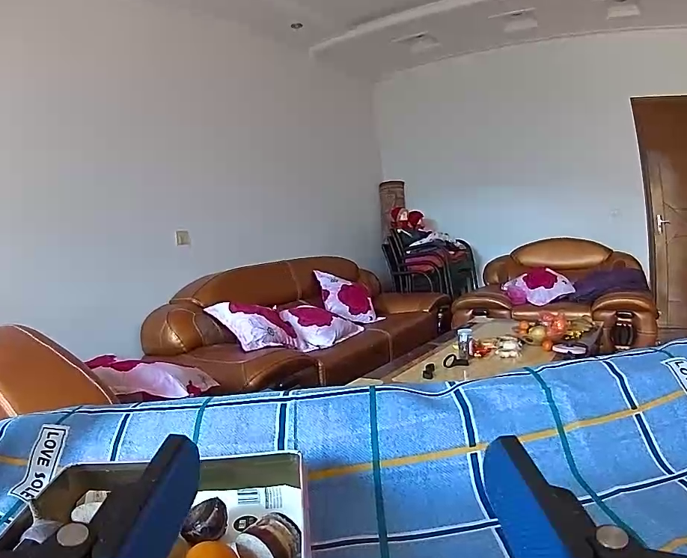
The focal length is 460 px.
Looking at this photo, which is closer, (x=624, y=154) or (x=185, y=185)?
(x=185, y=185)

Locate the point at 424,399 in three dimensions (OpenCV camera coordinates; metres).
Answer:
(0.071, 0.104, 0.386)

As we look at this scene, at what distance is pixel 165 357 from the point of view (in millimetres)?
2293

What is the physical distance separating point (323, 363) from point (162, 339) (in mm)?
905

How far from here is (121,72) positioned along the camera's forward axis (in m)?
2.41

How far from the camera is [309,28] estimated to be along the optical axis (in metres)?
3.57

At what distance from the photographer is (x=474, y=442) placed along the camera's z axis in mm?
340

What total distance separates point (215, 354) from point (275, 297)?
81.5cm

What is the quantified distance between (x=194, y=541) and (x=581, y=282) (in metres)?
3.51

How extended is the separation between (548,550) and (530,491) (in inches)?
0.63

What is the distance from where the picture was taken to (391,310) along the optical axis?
134.94 inches

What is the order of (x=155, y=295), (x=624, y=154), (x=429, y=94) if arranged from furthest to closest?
(x=429, y=94)
(x=624, y=154)
(x=155, y=295)

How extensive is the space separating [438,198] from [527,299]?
1626 mm

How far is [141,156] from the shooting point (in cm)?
254.1

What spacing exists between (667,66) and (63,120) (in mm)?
4772

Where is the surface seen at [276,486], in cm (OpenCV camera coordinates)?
(-5.2, 16.0, 32.9)

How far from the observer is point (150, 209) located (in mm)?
2588

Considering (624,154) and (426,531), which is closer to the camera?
(426,531)

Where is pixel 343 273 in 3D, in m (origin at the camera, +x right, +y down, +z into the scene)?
(-0.003, -0.043, 3.573)

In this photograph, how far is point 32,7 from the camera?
1.87 meters

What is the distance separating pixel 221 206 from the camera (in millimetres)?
3045

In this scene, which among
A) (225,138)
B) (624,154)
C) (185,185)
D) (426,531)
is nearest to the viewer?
(426,531)

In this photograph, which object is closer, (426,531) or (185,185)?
(426,531)
